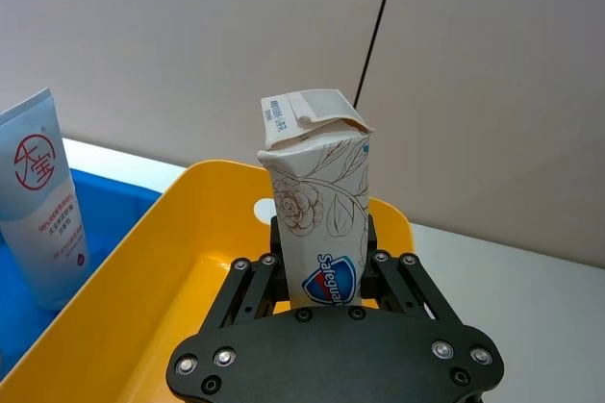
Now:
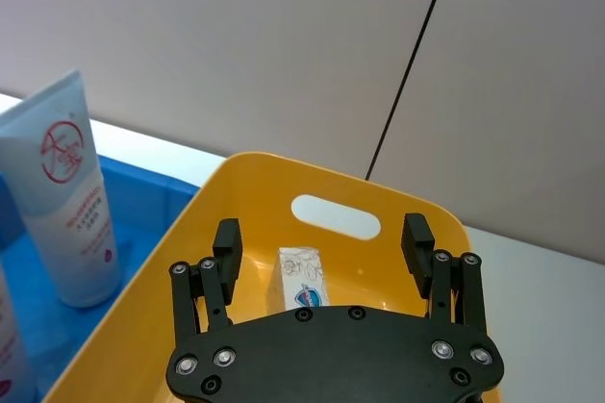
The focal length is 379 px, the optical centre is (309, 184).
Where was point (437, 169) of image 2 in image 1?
[393, 173]
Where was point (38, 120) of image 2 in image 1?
[12, 133]
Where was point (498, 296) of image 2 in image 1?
[451, 286]
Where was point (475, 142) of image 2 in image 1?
[426, 146]
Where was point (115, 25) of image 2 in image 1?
[85, 47]
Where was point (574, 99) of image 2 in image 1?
[508, 104]
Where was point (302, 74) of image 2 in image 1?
[263, 88]
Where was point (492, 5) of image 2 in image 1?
[429, 22]
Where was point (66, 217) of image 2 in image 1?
[39, 222]
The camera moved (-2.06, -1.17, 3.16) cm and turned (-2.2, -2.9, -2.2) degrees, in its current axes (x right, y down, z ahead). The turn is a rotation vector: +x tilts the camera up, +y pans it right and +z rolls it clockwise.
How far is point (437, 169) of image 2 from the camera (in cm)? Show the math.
Same point in image 1: (393, 173)
Lens distortion: small
Corrected for the turn = (393, 173) rotated by (2.2, 2.9, 2.2) degrees = (414, 162)
Parallax in x = 414 - 437 = -23 px
Pixels from centre = 414 - 309 = 105 px
Depth = (focal length * move right - pixels from centre * move ahead) / parallax = (379 * (-2.06) - 105 * 3.16) / (-23) = (-780.74 - 331.8) / (-23) = -1112.54 / (-23) = 48.4 cm
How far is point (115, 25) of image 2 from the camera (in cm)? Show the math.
Same point in image 1: (85, 47)
Lens distortion: small
Corrected for the turn = (85, 47) rotated by (2.2, 2.9, 2.2) degrees = (113, 26)
Parallax in x = 113 - 115 = -2 px, too small to triangulate
Estimated depth ~ 44.3 cm
